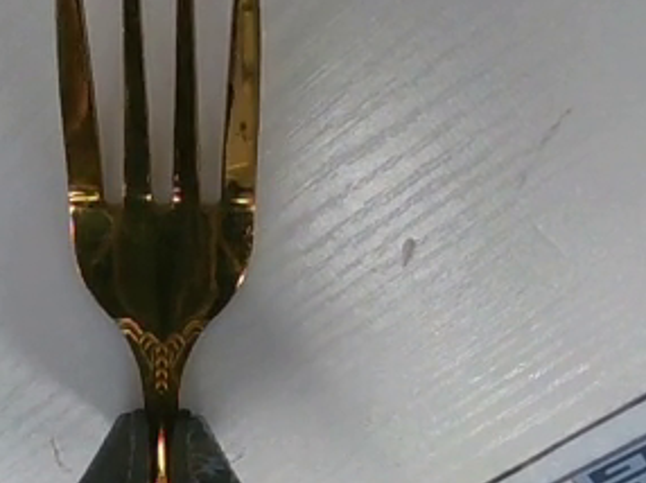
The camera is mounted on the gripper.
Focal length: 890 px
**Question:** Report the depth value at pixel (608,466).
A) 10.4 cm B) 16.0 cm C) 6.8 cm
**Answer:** B

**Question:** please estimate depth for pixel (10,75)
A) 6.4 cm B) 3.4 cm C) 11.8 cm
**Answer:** C

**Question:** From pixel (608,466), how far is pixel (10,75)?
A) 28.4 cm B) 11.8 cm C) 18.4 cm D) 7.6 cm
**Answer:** B

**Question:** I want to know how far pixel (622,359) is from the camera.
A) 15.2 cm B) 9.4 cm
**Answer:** A

